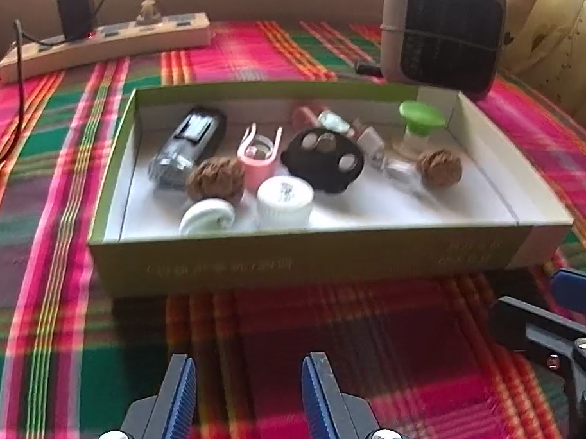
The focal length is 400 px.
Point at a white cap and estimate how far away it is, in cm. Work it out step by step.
Pixel: (284, 202)
Endpoints: (257, 202), (312, 202)
Size in the image = 312 - 257 = 55 px
Physical size ≈ 2.6 cm
Distance = focal length × physical size / size in the image = 400 × 2.6 / 55 = 18.9 cm
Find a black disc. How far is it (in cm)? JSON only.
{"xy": [323, 153], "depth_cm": 20.7}
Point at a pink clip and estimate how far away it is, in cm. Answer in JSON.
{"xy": [261, 149], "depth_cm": 22.0}
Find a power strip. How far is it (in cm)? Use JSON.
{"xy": [106, 43], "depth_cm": 37.0}
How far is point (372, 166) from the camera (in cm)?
23.6
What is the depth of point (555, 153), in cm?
28.0
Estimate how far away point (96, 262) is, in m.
0.149
